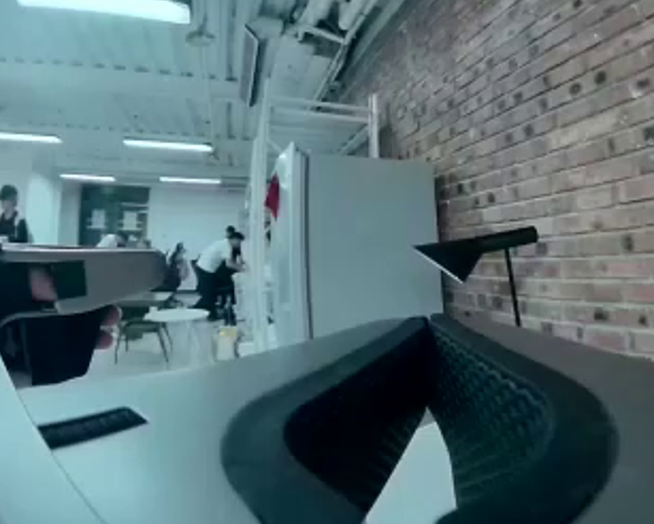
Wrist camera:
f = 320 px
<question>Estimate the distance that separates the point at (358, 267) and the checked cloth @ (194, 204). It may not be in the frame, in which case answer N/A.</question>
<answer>N/A</answer>
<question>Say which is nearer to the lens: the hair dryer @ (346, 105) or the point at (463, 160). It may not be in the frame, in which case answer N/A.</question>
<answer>N/A</answer>
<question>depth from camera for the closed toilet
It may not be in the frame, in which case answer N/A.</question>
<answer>N/A</answer>
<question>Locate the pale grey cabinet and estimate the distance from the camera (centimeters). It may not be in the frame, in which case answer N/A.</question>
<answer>(367, 224), 107.7 cm</answer>
